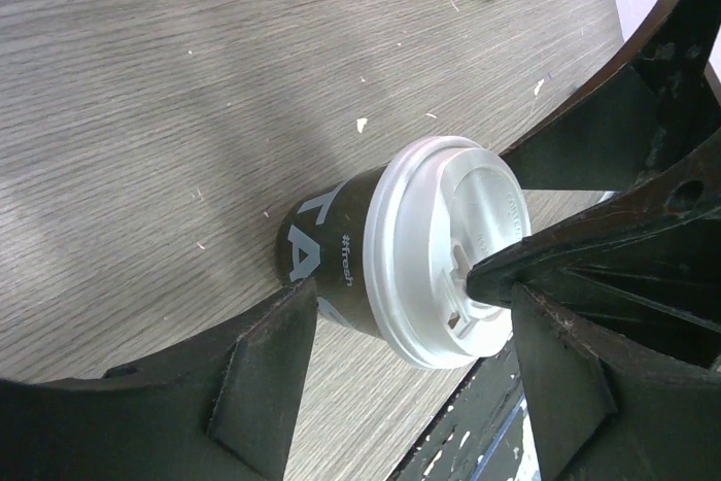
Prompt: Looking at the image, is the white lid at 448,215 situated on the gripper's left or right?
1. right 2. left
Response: 1

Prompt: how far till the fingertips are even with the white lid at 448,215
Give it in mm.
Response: 19 mm

